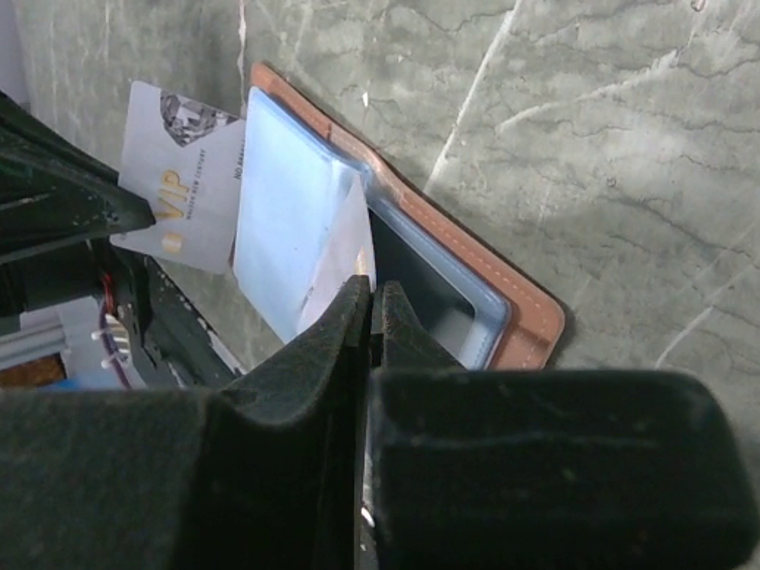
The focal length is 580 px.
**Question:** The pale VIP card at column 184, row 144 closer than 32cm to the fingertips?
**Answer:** Yep.

